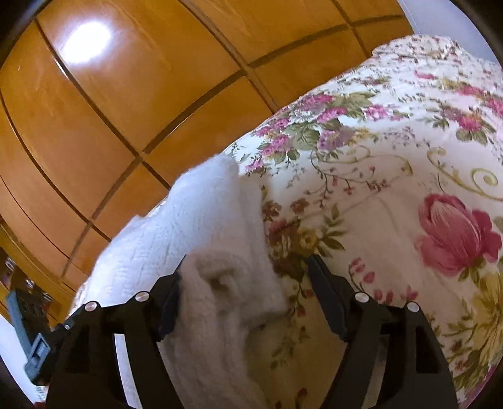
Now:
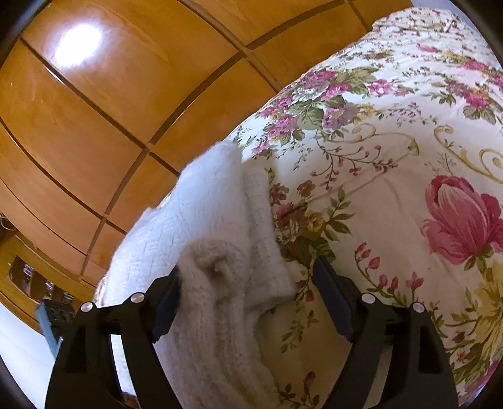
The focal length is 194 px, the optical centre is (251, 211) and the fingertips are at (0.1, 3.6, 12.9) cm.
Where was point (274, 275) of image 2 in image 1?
[267, 290]
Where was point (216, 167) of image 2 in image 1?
[216, 179]
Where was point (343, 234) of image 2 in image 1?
[337, 250]
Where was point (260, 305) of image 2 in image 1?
[251, 320]
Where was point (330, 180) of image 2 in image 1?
[324, 199]
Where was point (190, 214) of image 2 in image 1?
[187, 225]
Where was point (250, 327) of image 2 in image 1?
[242, 341]
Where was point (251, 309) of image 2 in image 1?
[243, 324]
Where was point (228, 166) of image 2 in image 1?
[227, 180]
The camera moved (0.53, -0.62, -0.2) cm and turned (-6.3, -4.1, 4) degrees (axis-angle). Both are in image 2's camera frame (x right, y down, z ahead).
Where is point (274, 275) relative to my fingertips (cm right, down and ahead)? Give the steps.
In image 1: (267, 290)
Lens distortion: too large to triangulate
Depth ≈ 12.3 cm
Right of the camera ≈ 1.5 cm
Down from the camera ≈ 4.3 cm
From the fingertips = (right, down, depth) - fingertips = (1.5, 4.3, 12.3) - (0.1, 3.6, 12.9) = (1.4, 0.7, -0.6) cm
Would the fingertips close on that exact spot? yes
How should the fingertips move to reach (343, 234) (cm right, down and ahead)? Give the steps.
In image 1: (337, 250)
Lens distortion: too large to triangulate
Depth ≈ 11.3 cm
Right of the camera ≈ 5.9 cm
Down from the camera ≈ 1.5 cm
From the fingertips = (right, down, depth) - fingertips = (5.9, 1.5, 11.3) - (0.1, 3.6, 12.9) = (5.8, -2.1, -1.6) cm
Would the fingertips close on that exact spot? no
